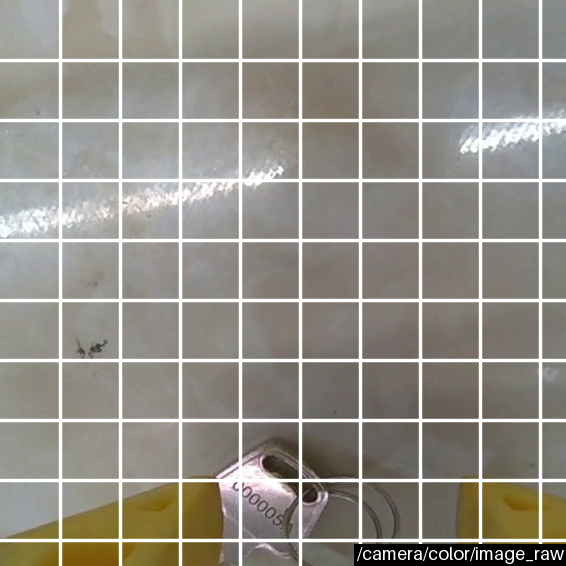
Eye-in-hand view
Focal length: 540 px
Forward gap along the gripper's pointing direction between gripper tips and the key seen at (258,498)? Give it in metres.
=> 0.016
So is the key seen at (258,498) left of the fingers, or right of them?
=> left
